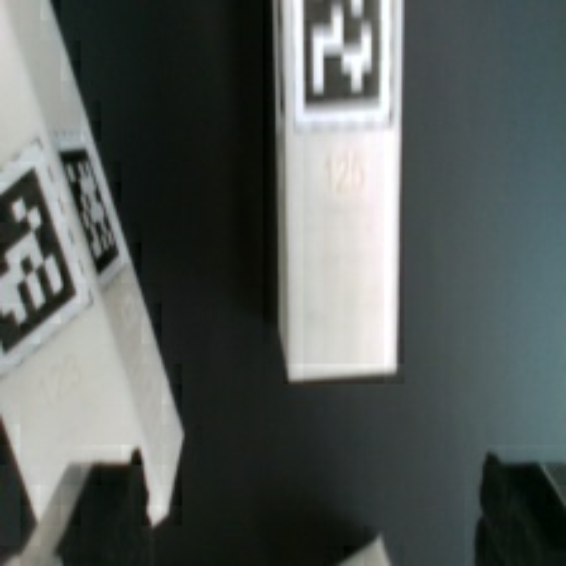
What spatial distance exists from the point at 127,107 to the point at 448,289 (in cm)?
11.3

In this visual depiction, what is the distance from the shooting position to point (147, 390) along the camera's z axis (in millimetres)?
116

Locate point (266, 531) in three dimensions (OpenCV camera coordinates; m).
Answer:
(-0.007, 0.052, 0.146)

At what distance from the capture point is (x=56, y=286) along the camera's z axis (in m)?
0.10

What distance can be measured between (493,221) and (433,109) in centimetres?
3.3

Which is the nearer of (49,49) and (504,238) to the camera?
(49,49)

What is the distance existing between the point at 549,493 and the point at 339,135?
6.1 centimetres

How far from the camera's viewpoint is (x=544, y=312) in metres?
0.15

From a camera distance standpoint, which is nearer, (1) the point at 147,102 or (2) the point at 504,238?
(1) the point at 147,102

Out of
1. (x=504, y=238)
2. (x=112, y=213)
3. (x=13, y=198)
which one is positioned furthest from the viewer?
(x=504, y=238)

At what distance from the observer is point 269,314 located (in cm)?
13.7

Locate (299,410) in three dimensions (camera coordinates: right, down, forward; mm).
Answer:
(4, 26, 142)

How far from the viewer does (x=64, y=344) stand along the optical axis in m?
0.10

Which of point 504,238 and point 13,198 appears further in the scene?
point 504,238

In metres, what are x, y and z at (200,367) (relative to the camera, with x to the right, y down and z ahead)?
(-0.029, 0.017, 0.136)

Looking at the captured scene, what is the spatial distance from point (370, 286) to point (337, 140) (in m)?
0.02

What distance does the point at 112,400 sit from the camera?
0.10m

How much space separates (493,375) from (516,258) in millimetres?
25

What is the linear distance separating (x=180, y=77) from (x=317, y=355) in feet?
0.21

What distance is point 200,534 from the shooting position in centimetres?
14.3

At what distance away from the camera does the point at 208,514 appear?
142 millimetres

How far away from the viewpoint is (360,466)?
0.483ft

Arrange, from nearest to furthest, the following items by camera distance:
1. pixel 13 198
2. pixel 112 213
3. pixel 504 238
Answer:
pixel 13 198 < pixel 112 213 < pixel 504 238
